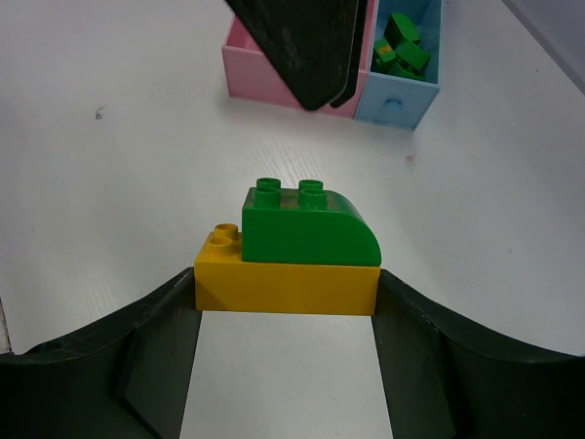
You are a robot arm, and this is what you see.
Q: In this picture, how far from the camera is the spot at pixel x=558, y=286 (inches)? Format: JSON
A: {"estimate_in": 15}
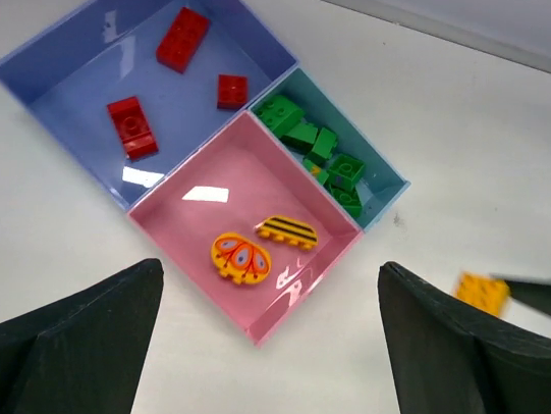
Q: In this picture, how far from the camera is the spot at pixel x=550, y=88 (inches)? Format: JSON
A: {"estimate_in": 22}
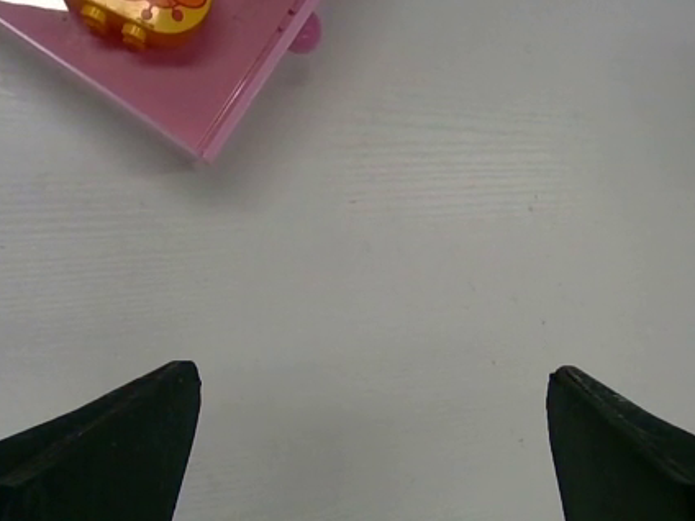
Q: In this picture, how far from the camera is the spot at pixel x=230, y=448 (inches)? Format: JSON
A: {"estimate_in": 13}
